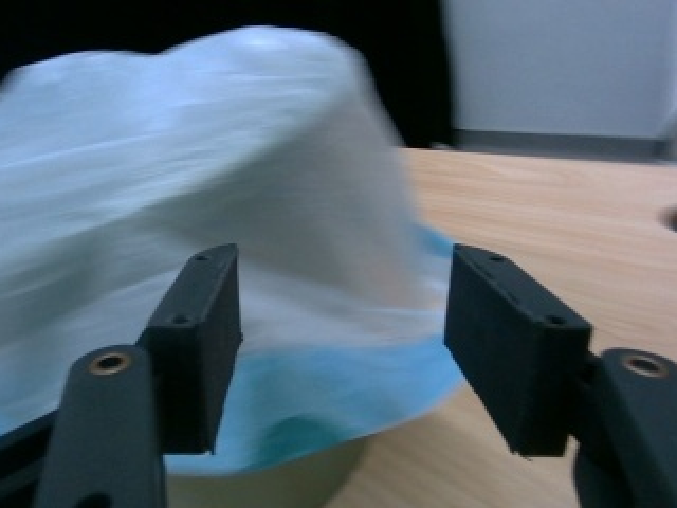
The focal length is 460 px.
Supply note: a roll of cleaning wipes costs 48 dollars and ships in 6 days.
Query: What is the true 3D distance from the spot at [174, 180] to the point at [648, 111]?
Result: Around 183.2 cm.
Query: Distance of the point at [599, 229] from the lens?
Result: Depth: 38.2 cm.
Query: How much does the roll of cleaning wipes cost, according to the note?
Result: The roll of cleaning wipes costs 48 dollars.
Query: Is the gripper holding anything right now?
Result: No, its jaws are open.
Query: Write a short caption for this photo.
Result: An open black gripper faces a crumpled white and blue material on a wood-grain surface.
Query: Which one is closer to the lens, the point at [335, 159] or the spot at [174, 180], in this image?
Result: The spot at [174, 180] is in front.
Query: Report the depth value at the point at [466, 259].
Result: Its depth is about 10.3 cm.
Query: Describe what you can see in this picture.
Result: Two black gripper jaws are spread apart in the foreground, in front of a crumpled sheet-like material that is white with light blue areas. It lies over a light wood-grain surface. Behind it are a large black area and a plain grey wall, and much of the view is blurry.
